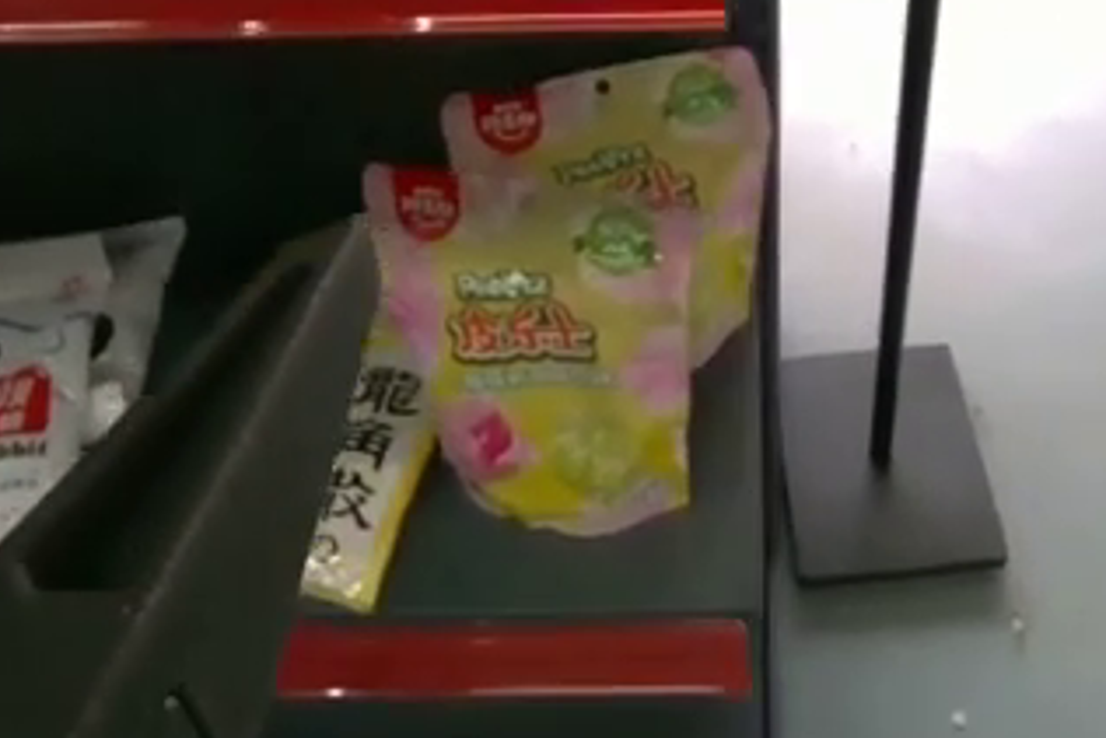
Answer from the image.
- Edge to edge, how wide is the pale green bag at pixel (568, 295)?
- 147 mm
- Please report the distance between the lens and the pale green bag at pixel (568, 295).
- 562 mm
